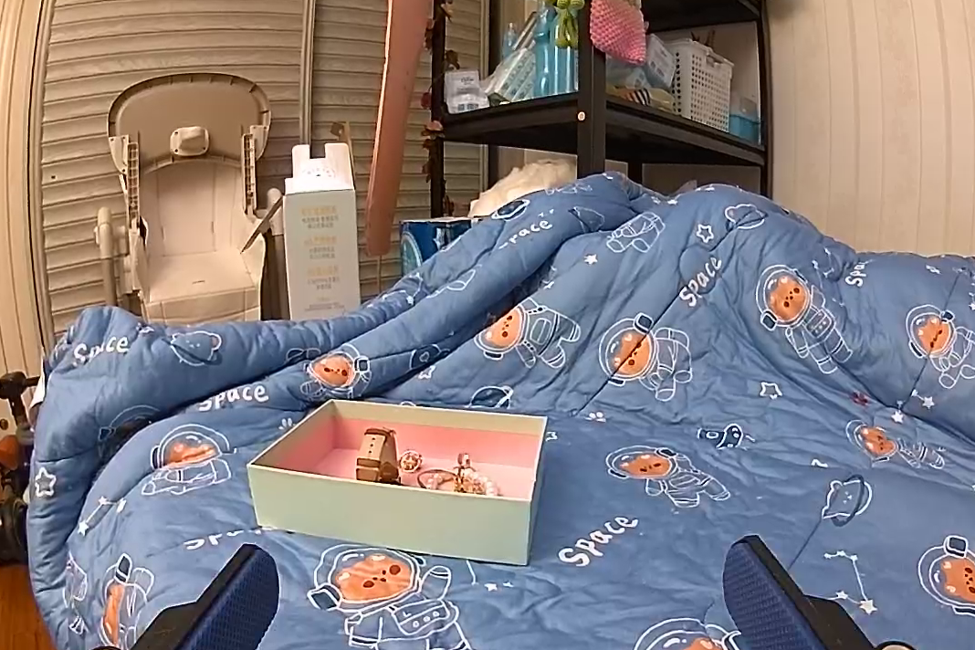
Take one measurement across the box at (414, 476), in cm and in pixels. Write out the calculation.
Real size ≈ 22.0 cm
Edge pixels: (256, 457), (535, 492)
Size in pixels = √((535 - 256)² + (492 - 457)²) = 281 px
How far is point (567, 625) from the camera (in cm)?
29.3
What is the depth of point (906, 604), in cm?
27.7
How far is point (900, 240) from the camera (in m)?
1.136
